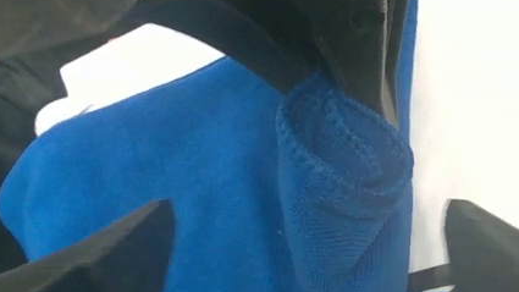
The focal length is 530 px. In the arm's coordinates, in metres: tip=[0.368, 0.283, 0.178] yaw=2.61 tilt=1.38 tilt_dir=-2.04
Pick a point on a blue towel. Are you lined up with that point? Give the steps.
Blue towel: at (331, 174)
Spot straight below the gripper: (309, 211)
Offset right in the image: about 0.010 m
Offset up in the image: about 0.005 m
Image right, in the arm's axes = (cos(yaw), sin(yaw)) = (cos(2.61), sin(2.61)) = (-0.862, 0.507)
Image up, in the arm's axes = (-sin(yaw), cos(yaw)) = (-0.507, -0.862)
Move = offset right * image right + offset up * image up = 0.010 * (-0.862, 0.507) + 0.005 * (-0.507, -0.862) = (-0.011, 0.001) m
Goal = tip + move = (0.368, 0.283) + (-0.011, 0.001) = (0.357, 0.284) m
Distance to move = sqrt((-0.011)^2 + 0.001^2) = 0.011 m
Lined up (within 0.02 m)? 0.011 < 0.02, so yes
